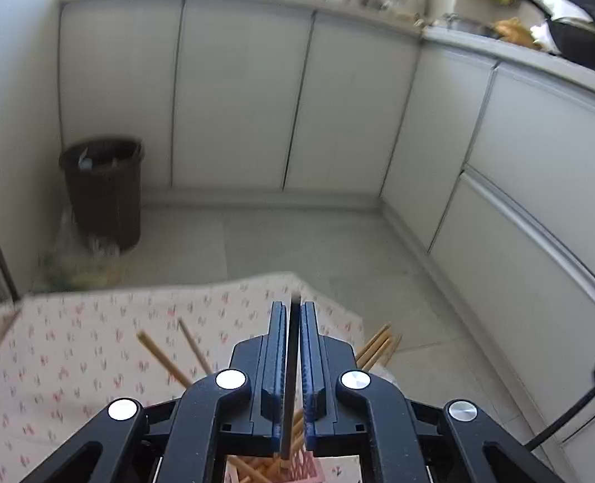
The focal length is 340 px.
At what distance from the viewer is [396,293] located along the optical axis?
1040mm

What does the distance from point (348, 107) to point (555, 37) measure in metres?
0.759

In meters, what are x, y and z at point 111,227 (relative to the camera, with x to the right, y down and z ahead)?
(-0.530, -0.036, 0.882)

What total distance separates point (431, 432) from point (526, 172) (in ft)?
2.725

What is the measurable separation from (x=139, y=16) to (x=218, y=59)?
291mm

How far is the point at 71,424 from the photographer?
306mm

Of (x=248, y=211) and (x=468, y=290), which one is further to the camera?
(x=248, y=211)

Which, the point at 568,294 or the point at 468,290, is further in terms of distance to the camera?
the point at 468,290

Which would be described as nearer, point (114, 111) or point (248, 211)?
point (114, 111)

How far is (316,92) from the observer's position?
106.8cm

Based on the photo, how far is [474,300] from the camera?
0.867 meters

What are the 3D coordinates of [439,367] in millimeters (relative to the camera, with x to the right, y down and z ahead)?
(372, 334, 810)

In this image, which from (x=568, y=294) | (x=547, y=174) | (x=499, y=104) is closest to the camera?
(x=568, y=294)

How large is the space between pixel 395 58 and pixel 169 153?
0.847 metres

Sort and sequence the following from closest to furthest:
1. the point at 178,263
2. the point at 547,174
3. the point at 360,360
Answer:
1. the point at 360,360
2. the point at 547,174
3. the point at 178,263

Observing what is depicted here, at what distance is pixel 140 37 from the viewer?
0.820m

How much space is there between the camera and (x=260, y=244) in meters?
1.133

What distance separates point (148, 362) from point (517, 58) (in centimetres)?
98.1

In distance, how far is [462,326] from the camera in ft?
3.108

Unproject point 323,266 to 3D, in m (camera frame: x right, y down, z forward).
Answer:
(0.083, 0.080, 1.093)

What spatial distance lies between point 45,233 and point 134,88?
52.9cm

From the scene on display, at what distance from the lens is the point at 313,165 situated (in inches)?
48.72

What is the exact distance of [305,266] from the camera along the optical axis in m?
1.077
